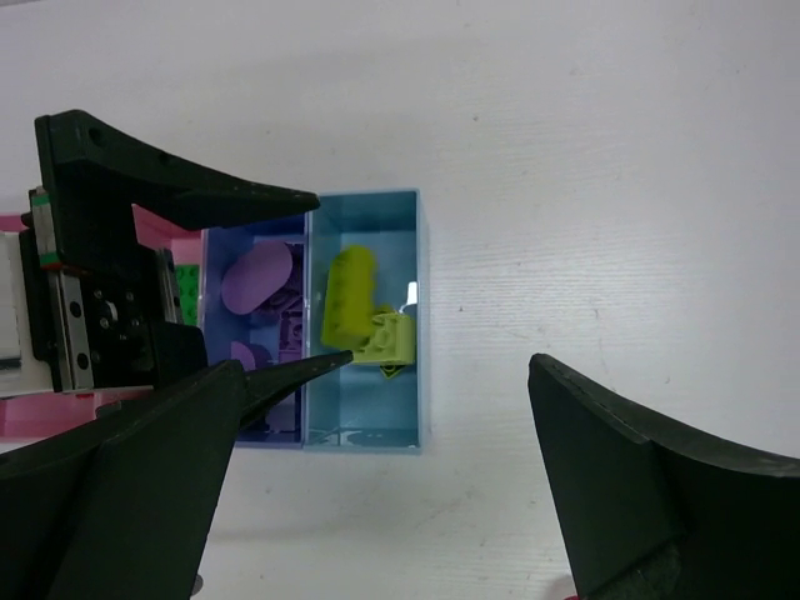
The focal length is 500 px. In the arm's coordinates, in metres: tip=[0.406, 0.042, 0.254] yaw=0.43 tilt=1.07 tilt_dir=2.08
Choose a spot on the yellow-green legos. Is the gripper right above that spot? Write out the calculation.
Yellow-green legos: pixel (348, 294)
Going straight down, the gripper lands at: (443, 386)
Offset right in the picture ≈ -0.057 m
Offset up in the picture ≈ 0.059 m
Picture right, in the arm's axes = (cos(yaw), sin(yaw)) = (cos(0.43), sin(0.43)) = (0.909, 0.417)
Picture up, in the arm's axes = (-sin(yaw), cos(yaw)) = (-0.417, 0.909)
Move = offset right · picture right + offset up · picture up = -0.057 · (0.909, 0.417) + 0.059 · (-0.417, 0.909) = (-0.076, 0.030) m
New position = tip + move = (0.406, 0.042) + (-0.076, 0.030) = (0.330, 0.072) m
Distance to move = √((-0.076)² + 0.030²) = 0.082 m
Lined up (within 0.02 m)? 0.082 ≥ 0.02, so no
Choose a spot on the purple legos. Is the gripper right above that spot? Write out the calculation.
Purple legos: pixel (256, 276)
Going straight down, the gripper lands at: (443, 386)
Offset right in the picture ≈ -0.120 m
Offset up in the picture ≈ 0.074 m
Picture right, in the arm's axes = (cos(yaw), sin(yaw)) = (cos(0.43), sin(0.43)) = (0.909, 0.417)
Picture up, in the arm's axes = (-sin(yaw), cos(yaw)) = (-0.417, 0.909)
Move = offset right · picture right + offset up · picture up = -0.120 · (0.909, 0.417) + 0.074 · (-0.417, 0.909) = (-0.140, 0.017) m
New position = tip + move = (0.406, 0.042) + (-0.140, 0.017) = (0.266, 0.059) m
Distance to move = √((-0.140)² + 0.017²) = 0.141 m
Lined up (within 0.02 m)? 0.141 ≥ 0.02, so no
